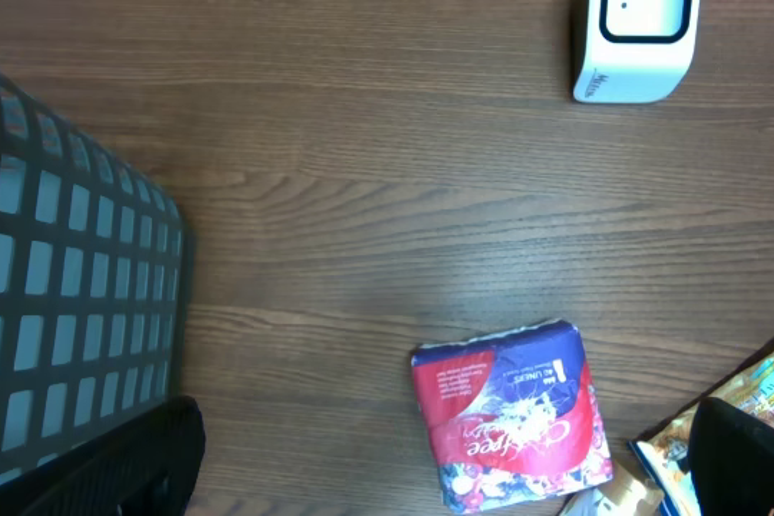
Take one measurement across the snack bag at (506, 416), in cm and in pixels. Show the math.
Physical size ≈ 12.9 cm
Opposite edges: (428, 434), (593, 397)
Size in the image = sqrt((593 - 428)^2 + (434 - 397)^2) = 169 px
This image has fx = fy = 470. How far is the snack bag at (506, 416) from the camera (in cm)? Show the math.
Depth = focal length * physical size / size in the image = 470 * 12.9 / 169 = 35.9 cm
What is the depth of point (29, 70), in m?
0.448
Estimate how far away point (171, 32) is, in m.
0.451
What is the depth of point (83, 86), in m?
0.445
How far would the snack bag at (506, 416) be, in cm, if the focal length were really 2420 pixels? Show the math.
Depth = focal length * physical size / size in the image = 2420 * 12.9 / 169 = 184.7 cm
